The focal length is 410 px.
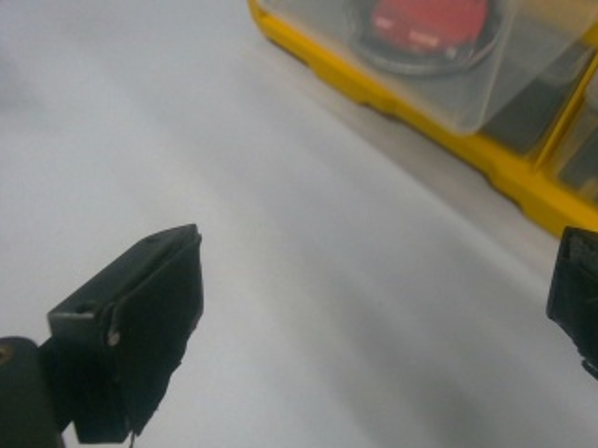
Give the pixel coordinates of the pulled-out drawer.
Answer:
(447,56)

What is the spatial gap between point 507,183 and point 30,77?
1.313 feet

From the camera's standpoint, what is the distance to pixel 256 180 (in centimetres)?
28.0

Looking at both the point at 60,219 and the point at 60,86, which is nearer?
the point at 60,219

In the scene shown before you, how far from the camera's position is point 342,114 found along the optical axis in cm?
29.8

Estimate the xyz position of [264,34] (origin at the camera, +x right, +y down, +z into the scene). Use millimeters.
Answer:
(-30, -167, 360)

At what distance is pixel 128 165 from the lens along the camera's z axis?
12.01 inches

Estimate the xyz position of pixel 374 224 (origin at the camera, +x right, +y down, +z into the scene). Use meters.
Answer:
(0.047, 0.001, 0.248)

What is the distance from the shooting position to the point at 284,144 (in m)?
0.292

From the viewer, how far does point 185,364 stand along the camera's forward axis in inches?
8.81

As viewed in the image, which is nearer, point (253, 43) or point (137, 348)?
point (137, 348)

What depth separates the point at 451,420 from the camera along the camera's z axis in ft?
0.616

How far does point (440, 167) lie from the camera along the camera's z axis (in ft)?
0.857

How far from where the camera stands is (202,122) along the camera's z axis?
12.44 inches

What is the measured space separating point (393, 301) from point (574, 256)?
15.0cm

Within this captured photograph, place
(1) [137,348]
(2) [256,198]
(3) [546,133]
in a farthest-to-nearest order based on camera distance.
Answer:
1. (2) [256,198]
2. (3) [546,133]
3. (1) [137,348]

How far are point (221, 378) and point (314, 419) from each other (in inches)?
2.12

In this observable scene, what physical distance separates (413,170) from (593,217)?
106mm
